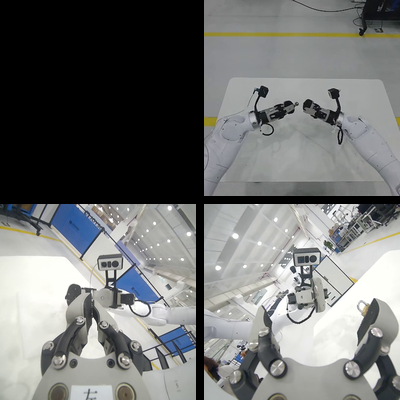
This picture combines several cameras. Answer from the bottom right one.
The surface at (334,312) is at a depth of 0.54 m.
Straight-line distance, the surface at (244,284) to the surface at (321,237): 4.99 m.
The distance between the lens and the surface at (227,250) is 3.51 m.
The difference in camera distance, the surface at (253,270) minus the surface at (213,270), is 1.85 m.
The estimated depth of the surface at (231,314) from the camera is 5.19 m.
